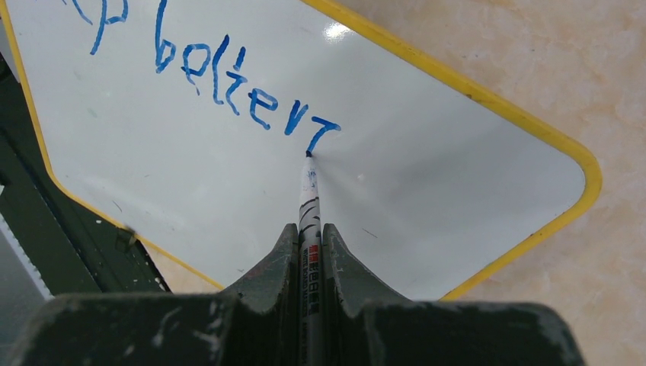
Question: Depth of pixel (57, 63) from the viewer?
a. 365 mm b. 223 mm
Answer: b.

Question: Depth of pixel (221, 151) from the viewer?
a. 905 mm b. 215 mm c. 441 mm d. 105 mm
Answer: b.

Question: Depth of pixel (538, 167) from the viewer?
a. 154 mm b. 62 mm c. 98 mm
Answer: a.

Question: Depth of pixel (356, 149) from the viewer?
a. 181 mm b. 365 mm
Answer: a.

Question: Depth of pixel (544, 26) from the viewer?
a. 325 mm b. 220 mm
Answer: a.

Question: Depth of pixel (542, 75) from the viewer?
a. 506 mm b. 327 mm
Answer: b.

